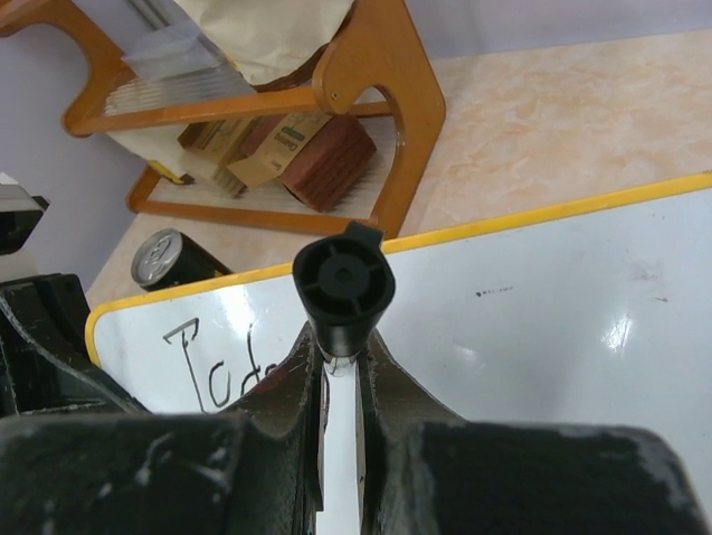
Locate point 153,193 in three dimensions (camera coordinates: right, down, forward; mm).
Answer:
(-330, -121, 712)

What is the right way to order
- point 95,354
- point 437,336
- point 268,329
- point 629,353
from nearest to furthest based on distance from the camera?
point 629,353 < point 437,336 < point 268,329 < point 95,354

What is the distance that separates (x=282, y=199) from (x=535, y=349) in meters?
0.42

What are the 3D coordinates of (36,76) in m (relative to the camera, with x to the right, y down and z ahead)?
(-0.434, -0.259, 0.591)

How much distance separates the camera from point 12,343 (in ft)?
0.84

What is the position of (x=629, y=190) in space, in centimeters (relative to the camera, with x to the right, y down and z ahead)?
(9.5, -2.6, 15.0)

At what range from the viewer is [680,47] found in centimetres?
40.6

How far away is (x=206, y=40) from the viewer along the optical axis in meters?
0.46

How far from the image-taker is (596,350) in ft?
0.54

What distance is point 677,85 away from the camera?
0.39 meters

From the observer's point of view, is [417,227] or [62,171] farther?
[62,171]

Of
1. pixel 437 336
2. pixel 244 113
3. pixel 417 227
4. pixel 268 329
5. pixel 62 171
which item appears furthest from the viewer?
pixel 62 171

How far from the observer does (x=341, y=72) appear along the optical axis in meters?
0.34

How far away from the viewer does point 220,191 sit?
23.13 inches

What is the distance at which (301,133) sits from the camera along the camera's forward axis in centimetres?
48.0

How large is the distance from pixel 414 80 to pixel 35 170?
1.768 feet

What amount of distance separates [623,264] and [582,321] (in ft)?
0.08

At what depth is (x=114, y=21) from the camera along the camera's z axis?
0.67 metres

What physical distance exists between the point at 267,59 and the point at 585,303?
301 millimetres

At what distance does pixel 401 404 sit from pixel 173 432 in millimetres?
49

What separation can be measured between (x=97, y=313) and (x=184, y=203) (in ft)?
1.37

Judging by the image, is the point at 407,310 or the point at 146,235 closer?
the point at 407,310

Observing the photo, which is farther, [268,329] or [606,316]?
[268,329]
